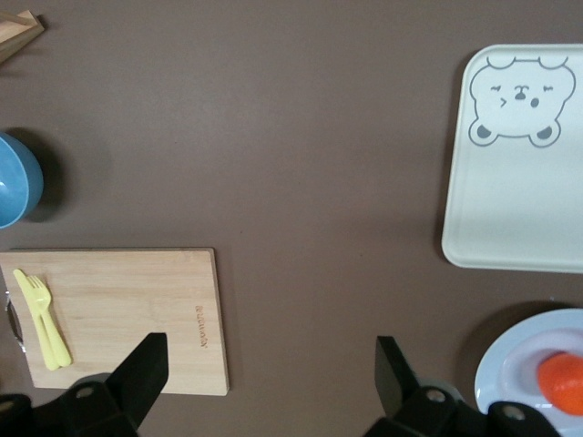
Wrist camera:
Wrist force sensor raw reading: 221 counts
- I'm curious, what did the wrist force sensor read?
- 221 counts
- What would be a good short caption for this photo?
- Gripper above a tabletop of kitchenware
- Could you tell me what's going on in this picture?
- A robot's black gripper hangs over a brownish-grey surface holding a wooden board with yellow cutlery, a blue bowl or cup, a white tray with a bear drawing, and a pale plate with a round orange-red object on it.
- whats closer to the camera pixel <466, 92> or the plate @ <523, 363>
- Pixel <466, 92>.
